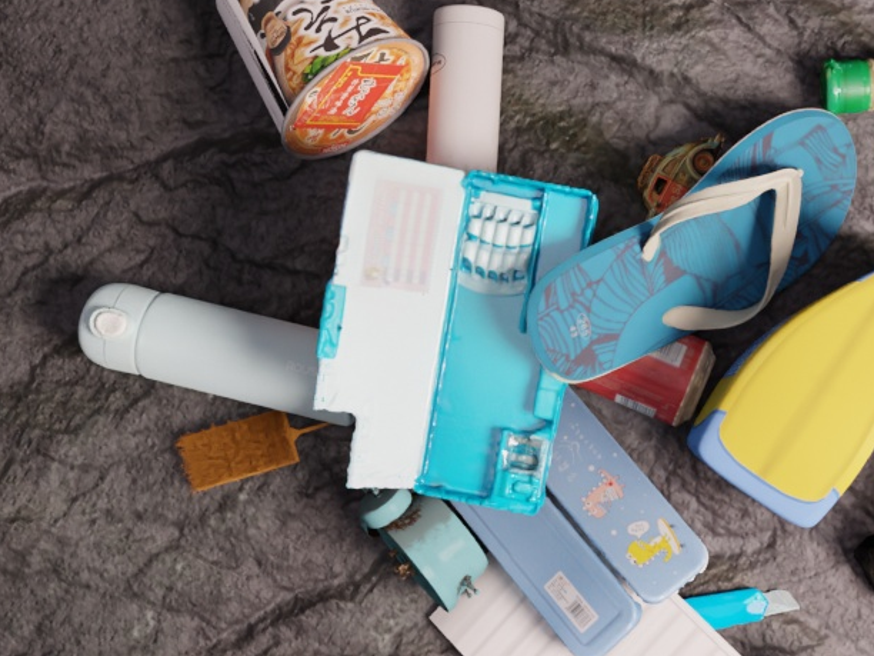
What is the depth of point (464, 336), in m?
0.86
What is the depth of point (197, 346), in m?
0.93
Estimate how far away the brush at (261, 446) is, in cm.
99.1
